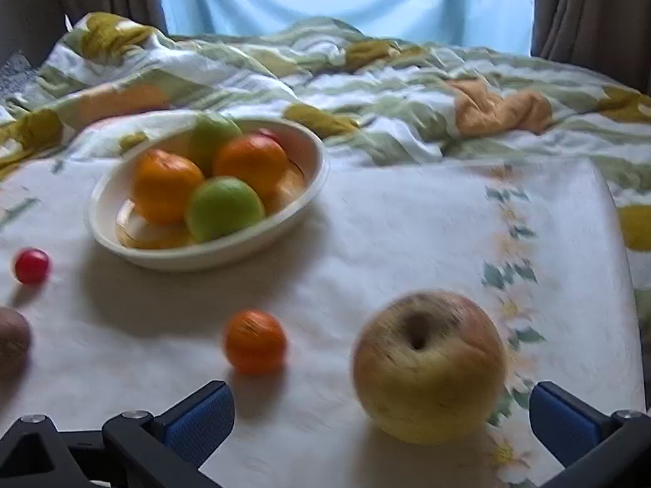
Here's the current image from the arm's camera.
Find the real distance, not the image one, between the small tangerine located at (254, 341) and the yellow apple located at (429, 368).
about 9.7 cm
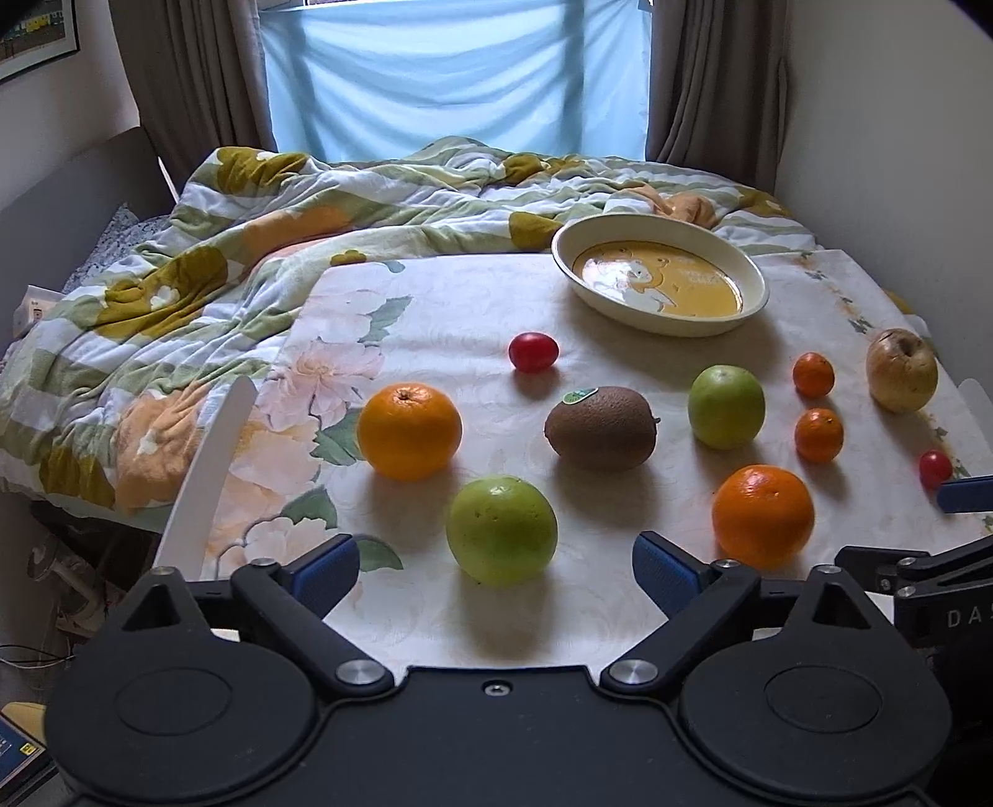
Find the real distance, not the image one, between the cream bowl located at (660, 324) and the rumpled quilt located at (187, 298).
about 88.5 cm
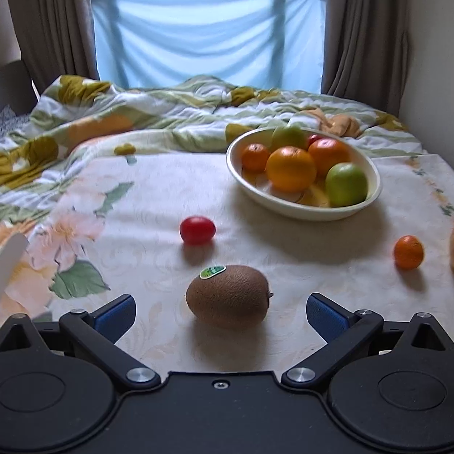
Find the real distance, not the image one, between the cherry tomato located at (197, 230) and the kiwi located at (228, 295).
about 8.6 cm
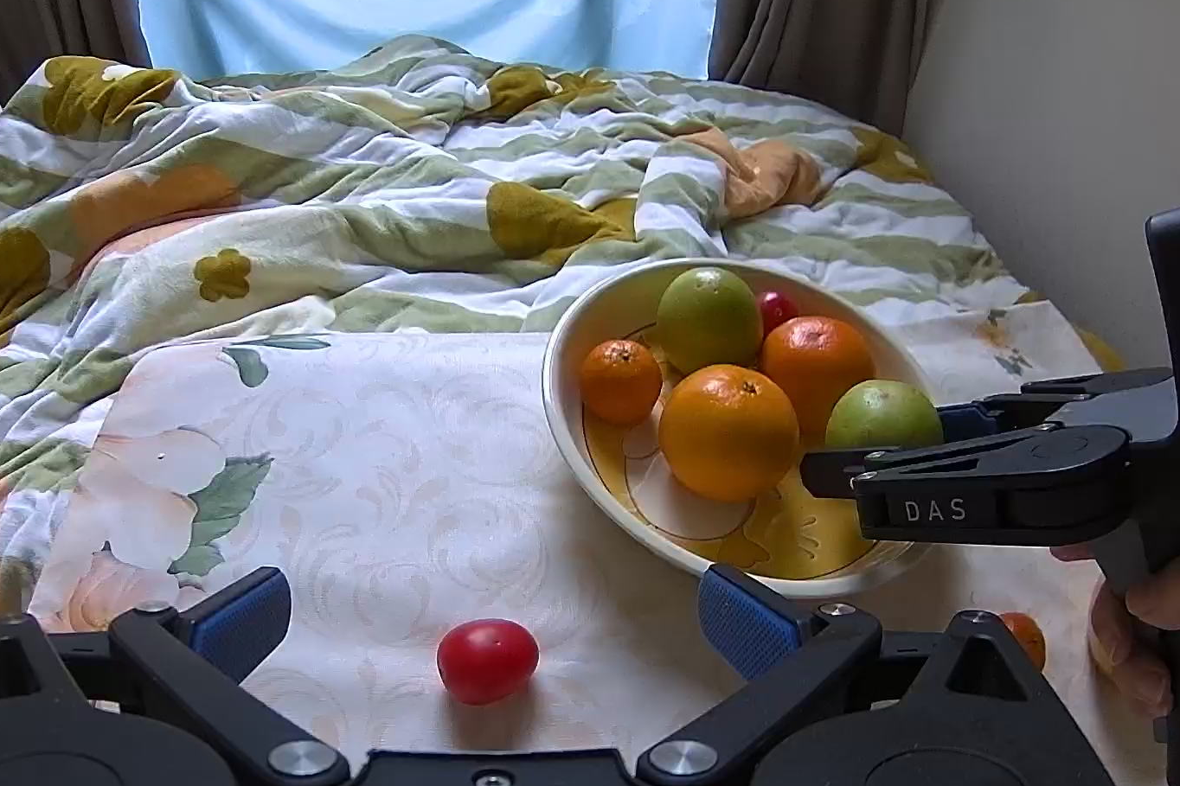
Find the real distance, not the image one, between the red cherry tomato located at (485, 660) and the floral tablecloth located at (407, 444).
about 11.6 cm
